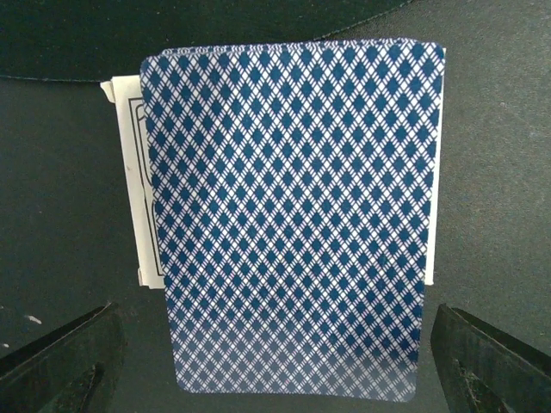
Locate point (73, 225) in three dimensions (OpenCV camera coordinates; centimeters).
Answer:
(-7.6, 0.6, 12.5)

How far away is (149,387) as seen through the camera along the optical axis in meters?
0.143

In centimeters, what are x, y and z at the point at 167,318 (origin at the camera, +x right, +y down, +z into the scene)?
(-4.3, 4.3, 13.3)

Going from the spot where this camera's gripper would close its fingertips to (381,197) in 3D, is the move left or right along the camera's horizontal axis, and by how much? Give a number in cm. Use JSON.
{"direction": "right", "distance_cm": 2.3}

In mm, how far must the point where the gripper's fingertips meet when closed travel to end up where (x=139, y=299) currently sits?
65

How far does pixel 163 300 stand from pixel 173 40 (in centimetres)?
9.3

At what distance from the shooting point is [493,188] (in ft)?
0.355

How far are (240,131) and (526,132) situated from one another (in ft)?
0.295

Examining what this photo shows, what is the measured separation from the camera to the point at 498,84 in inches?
3.94

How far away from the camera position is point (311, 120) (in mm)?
72

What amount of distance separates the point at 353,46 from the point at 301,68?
11 millimetres

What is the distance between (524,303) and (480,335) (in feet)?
0.212

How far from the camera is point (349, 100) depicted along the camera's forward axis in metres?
0.070

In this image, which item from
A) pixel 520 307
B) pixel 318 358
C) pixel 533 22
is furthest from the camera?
pixel 520 307

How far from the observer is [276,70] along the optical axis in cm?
7.1

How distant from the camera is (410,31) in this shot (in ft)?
0.323

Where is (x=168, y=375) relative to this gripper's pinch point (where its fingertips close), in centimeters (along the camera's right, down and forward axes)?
(-4.6, 3.7, 4.4)

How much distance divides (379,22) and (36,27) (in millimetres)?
107

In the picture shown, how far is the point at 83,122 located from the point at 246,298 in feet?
0.273

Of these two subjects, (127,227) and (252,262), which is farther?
(127,227)

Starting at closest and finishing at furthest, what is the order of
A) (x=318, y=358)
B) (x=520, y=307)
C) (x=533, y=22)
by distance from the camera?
(x=318, y=358) < (x=533, y=22) < (x=520, y=307)

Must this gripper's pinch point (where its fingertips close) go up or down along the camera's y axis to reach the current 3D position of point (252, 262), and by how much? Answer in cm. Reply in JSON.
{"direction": "up", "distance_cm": 2.0}

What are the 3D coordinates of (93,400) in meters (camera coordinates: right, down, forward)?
(-0.046, 0.048, 0.083)

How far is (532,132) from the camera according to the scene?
103 millimetres

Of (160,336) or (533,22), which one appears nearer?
(533,22)

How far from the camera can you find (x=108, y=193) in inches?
4.74

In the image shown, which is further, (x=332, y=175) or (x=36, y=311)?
(x=36, y=311)
